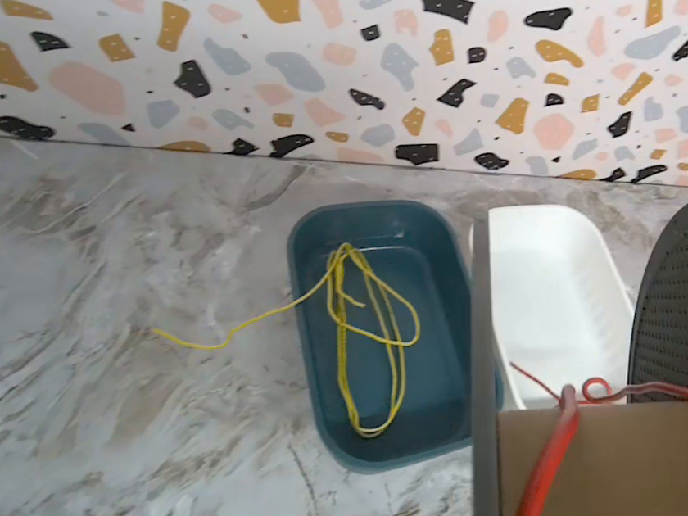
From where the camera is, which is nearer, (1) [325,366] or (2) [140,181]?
(1) [325,366]

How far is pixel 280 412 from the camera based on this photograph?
0.53m

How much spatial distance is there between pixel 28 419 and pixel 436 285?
35.4 cm

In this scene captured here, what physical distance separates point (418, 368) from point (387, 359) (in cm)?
3.2

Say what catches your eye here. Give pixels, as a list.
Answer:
- yellow wire [357,331]

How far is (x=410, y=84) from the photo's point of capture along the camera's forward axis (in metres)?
0.62

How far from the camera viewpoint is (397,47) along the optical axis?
578 mm

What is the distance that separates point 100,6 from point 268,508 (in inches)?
16.59

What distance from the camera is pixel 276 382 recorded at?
0.54 meters

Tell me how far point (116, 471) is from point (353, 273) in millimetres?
250

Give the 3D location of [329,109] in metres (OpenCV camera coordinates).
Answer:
(-0.009, -0.153, 0.645)

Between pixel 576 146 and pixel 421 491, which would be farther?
pixel 576 146

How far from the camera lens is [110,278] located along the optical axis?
0.58 meters

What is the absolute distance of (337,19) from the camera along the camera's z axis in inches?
21.87

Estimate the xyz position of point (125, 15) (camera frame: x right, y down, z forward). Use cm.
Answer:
(-17.7, -19.7, 56.1)

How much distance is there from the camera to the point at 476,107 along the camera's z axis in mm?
642

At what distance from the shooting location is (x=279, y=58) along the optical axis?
594mm

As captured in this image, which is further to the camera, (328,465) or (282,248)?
(282,248)
